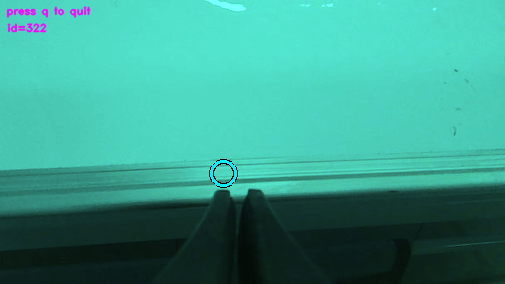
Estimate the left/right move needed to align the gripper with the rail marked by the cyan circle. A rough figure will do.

6 mm to the left

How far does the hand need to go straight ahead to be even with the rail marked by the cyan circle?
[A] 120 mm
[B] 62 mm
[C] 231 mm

B

